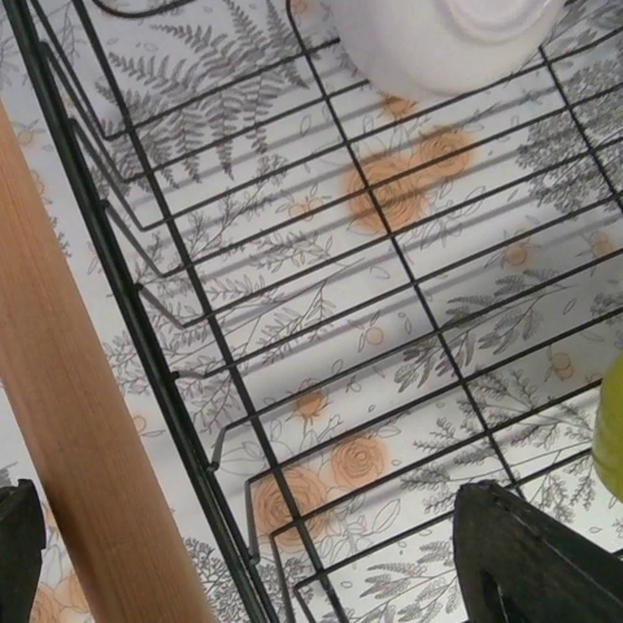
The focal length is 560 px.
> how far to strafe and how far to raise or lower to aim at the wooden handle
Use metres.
0.04 metres to the left, 0.03 metres up
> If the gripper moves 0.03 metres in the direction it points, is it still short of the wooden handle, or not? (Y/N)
N
